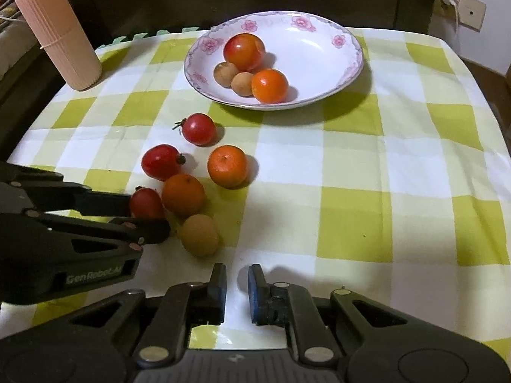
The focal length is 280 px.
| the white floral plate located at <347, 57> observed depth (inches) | 9.6 |
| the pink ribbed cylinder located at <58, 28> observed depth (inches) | 9.5 |
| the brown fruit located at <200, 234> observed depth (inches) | 7.6 |
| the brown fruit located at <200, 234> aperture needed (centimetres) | 2.8 |
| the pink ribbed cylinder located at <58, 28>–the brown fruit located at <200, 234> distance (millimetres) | 309 |
